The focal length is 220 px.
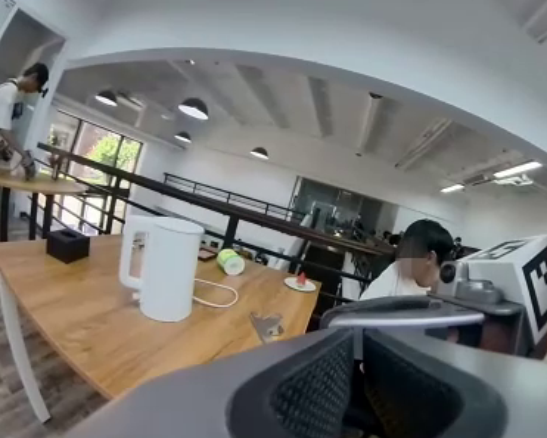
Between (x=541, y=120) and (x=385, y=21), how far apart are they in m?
1.57

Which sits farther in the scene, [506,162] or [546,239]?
[506,162]

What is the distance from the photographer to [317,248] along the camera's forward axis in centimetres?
661.6

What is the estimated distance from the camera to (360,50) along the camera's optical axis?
133.7 centimetres

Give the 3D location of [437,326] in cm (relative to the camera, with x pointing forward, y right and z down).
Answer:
(10.6, 9.9, 7.1)

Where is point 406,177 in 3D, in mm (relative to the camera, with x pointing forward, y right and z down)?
(5026, 3379, -1126)

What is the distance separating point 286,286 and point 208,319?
0.45 meters

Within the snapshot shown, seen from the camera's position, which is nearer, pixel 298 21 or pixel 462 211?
pixel 298 21

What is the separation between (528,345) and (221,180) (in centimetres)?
720.0

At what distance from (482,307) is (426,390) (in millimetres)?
102

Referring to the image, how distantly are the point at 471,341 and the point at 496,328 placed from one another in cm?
2.0

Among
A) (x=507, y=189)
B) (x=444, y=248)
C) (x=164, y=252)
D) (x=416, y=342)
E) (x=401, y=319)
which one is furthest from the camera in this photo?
(x=507, y=189)

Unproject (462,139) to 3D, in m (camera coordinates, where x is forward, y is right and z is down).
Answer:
(3.107, 3.492, -1.624)

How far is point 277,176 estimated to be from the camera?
643.7 cm

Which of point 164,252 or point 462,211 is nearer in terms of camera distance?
point 164,252

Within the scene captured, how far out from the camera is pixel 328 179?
578.9 centimetres

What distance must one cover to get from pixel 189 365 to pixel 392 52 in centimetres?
202.7

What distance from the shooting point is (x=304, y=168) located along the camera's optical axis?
6.02 meters

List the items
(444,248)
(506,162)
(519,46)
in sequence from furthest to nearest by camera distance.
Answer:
(506,162), (519,46), (444,248)

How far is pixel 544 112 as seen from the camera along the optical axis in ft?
2.75

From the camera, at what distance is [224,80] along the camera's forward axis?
15.434 ft

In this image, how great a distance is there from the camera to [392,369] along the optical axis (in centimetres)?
7.1

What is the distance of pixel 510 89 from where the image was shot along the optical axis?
3.129 feet
